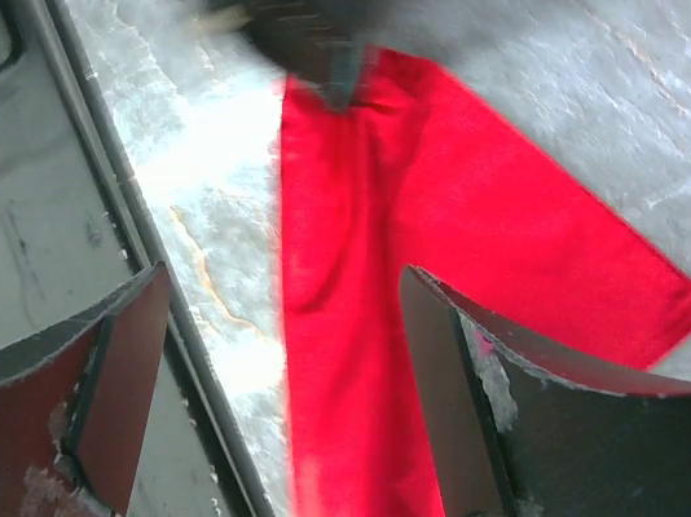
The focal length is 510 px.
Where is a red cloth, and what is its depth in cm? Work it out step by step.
Pixel: (419, 180)
Edge pixels: (283, 289), (678, 270)
Size in the image = √((678 − 283)² + (289 − 270)²) = 395 px
Real size ≈ 17.8 cm
Distance from the camera = focal length × real size ÷ size in the image = 510 × 17.8 ÷ 395 = 23.0 cm
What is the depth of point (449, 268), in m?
0.243
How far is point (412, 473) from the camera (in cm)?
24.6
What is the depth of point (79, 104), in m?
0.284
